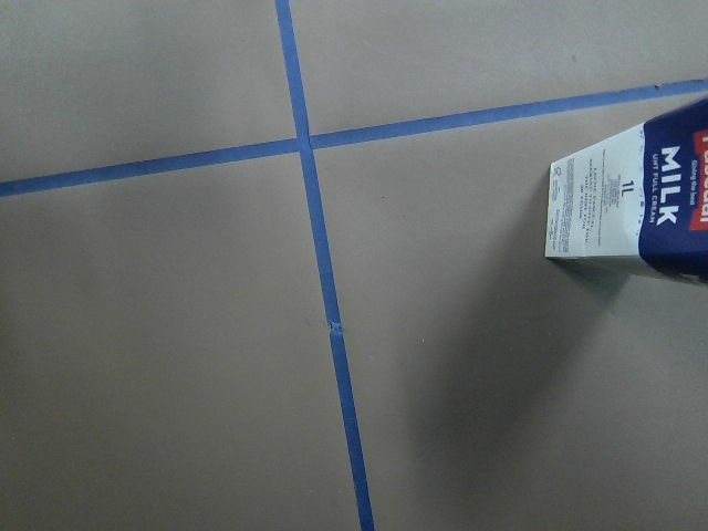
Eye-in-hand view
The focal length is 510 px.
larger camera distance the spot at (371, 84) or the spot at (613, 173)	the spot at (371, 84)
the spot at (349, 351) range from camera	37.2 centimetres
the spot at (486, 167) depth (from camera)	37.4 centimetres
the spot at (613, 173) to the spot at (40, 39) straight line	38.6 centimetres
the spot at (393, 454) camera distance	37.6 centimetres
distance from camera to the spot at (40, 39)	35.5 centimetres
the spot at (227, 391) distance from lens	36.8 centimetres
